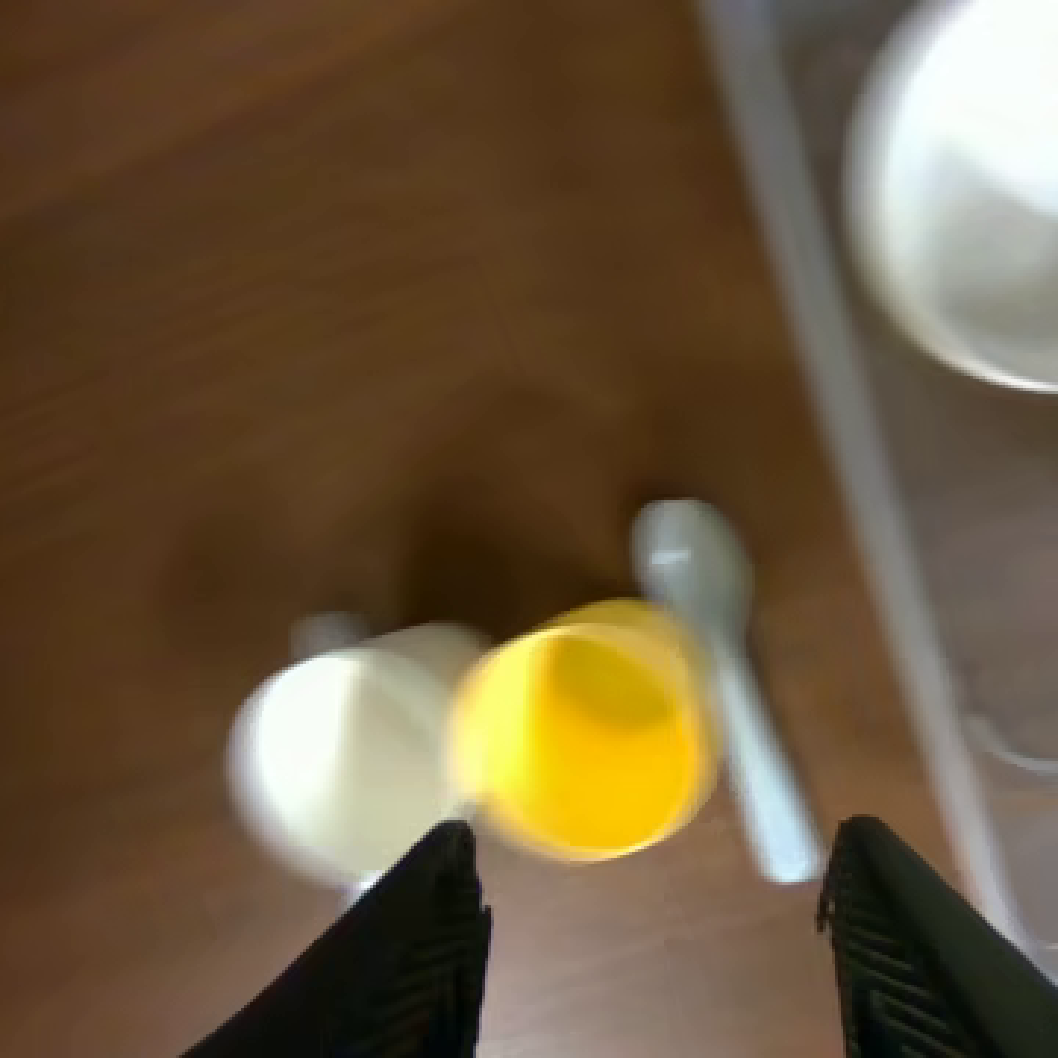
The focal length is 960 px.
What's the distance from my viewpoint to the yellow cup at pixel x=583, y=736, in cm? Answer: About 33.2 cm.
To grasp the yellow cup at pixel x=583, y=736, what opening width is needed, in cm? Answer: The yellow cup at pixel x=583, y=736: about 8.7 cm.
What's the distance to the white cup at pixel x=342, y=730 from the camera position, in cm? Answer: Its depth is about 33.1 cm.
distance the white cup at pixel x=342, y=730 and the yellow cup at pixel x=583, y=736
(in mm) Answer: 84 mm or so.
